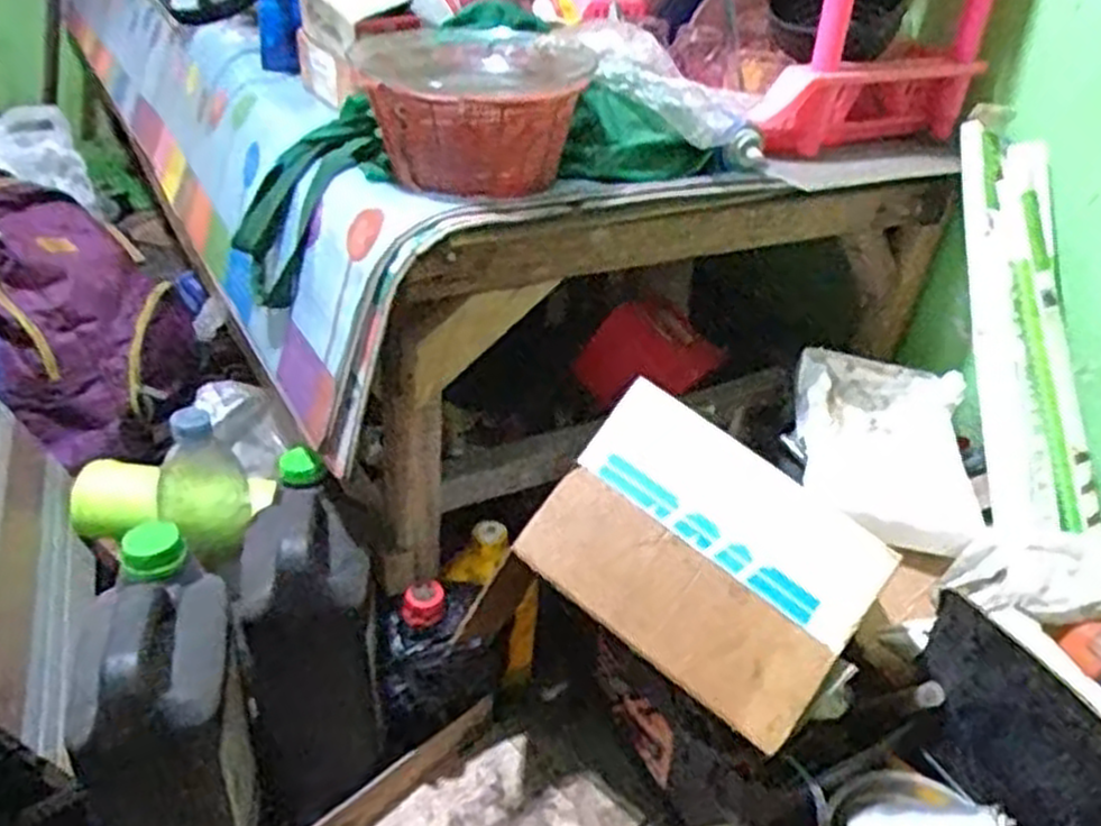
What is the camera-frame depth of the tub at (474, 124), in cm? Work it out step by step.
Edges: (352, 68), (597, 68)
Physical span across the line of sight ~ 22.0 cm
Apparent span = 597 - 352 = 245 px
Focal length ~ 850 px
Distance from the camera = focal length * physical span / apparent span = 850 * 22.0 / 245 = 76.3 cm
